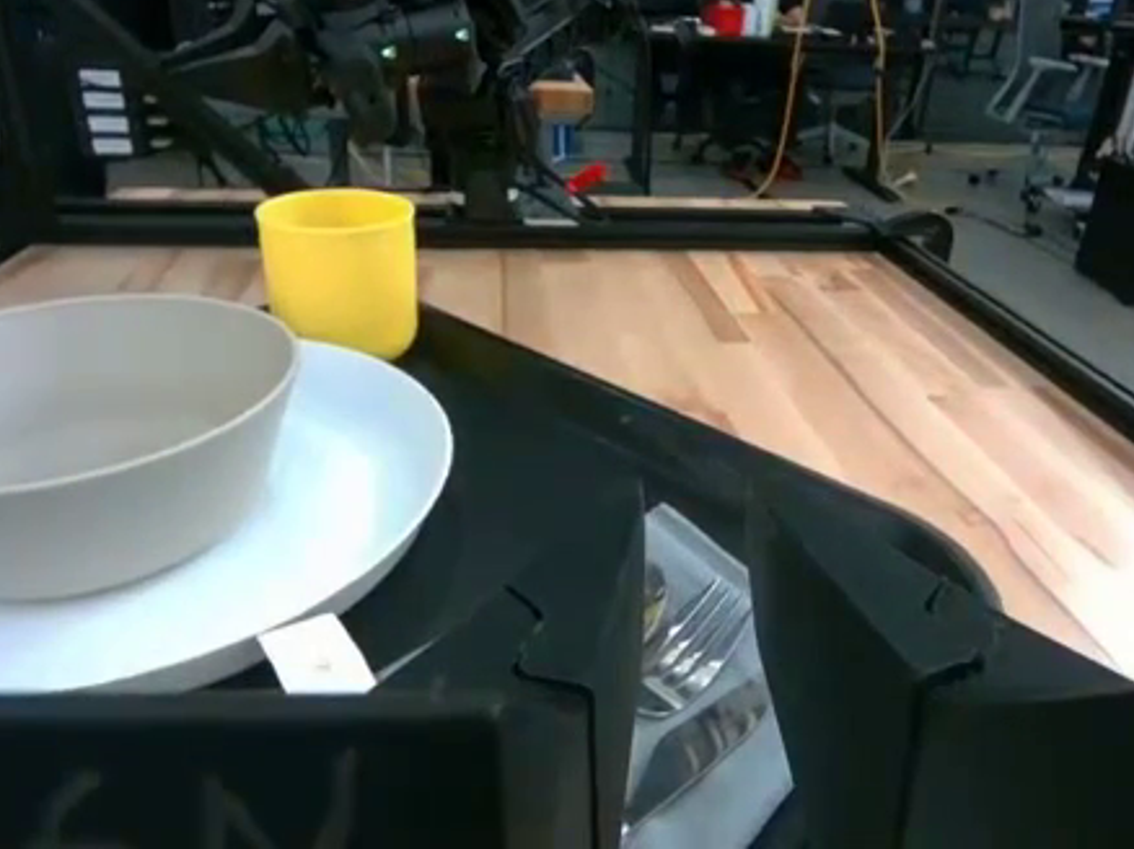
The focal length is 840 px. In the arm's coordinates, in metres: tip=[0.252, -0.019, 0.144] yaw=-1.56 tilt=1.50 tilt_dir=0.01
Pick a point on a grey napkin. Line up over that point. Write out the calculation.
Grey napkin: pixel (736, 793)
Going straight down, the gripper lands: below the image
Gap right in the image ≈ 0.022 m
Gap up in the image ≈ 0.083 m
Image right, in the arm's axes = (cos(yaw), sin(yaw)) = (cos(-1.56), sin(-1.56)) = (0.011, -1.000)
Image up, in the arm's axes = (-sin(yaw), cos(yaw)) = (1.000, 0.011)
Move = gap right × image right + gap up × image up = 0.022 × (0.011, -1.000) + 0.083 × (1.000, 0.011) = (0.083, -0.021) m
Target = tip + move = (0.252, -0.019) + (0.083, -0.021) = (0.335, -0.040) m
Length of the move = √(0.083² + (-0.021)²) = 0.086 m
Lined up before moving (within 0.02 m)? 0.086 ≥ 0.02, so no
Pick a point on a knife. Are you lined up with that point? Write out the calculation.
Knife: pixel (715, 731)
Going straight down, the gripper lands: below the image
Gap right in the image ≈ 0.017 m
Gap up in the image ≈ 0.106 m
Image right, in the arm's axes = (cos(yaw), sin(yaw)) = (cos(-1.56), sin(-1.56)) = (0.011, -1.000)
Image up, in the arm's axes = (-sin(yaw), cos(yaw)) = (1.000, 0.011)
Move = gap right × image right + gap up × image up = 0.017 × (0.011, -1.000) + 0.106 × (1.000, 0.011) = (0.106, -0.016) m
Target = tip + move = (0.252, -0.019) + (0.106, -0.016) = (0.358, -0.035) m
Length of the move = √(0.106² + (-0.016)²) = 0.107 m
Lined up (within 0.02 m)? 0.107 ≥ 0.02, so no
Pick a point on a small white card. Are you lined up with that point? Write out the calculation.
Small white card: pixel (317, 658)
Going straight down, the gripper lands: below the image
Gap right in the image ≈ -0.112 m
Gap up in the image ≈ 0.117 m
Image right, in the arm's axes = (cos(yaw), sin(yaw)) = (cos(-1.56), sin(-1.56)) = (0.011, -1.000)
Image up, in the arm's axes = (-sin(yaw), cos(yaw)) = (1.000, 0.011)
Move = gap right × image right + gap up × image up = -0.112 × (0.011, -1.000) + 0.117 × (1.000, 0.011) = (0.116, 0.113) m
Target = tip + move = (0.252, -0.019) + (0.116, 0.113) = (0.368, 0.094) m
Length of the move = √(0.116² + 0.113²) = 0.162 m
Lined up (within 0.02 m)? 0.162 ≥ 0.02, so no
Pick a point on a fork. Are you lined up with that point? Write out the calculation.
Fork: pixel (692, 653)
Going straight down, the gripper lands: below the image
Gap right in the image ≈ 0.012 m
Gap up in the image ≈ 0.140 m
Image right, in the arm's axes = (cos(yaw), sin(yaw)) = (cos(-1.56), sin(-1.56)) = (0.011, -1.000)
Image up, in the arm's axes = (-sin(yaw), cos(yaw)) = (1.000, 0.011)
Move = gap right × image right + gap up × image up = 0.012 × (0.011, -1.000) + 0.140 × (1.000, 0.011) = (0.140, -0.010) m
Target = tip + move = (0.252, -0.019) + (0.140, -0.010) = (0.392, -0.029) m
Length of the move = √(0.140² + (-0.010)²) = 0.140 m
Lined up (within 0.02 m)? 0.140 ≥ 0.02, so no
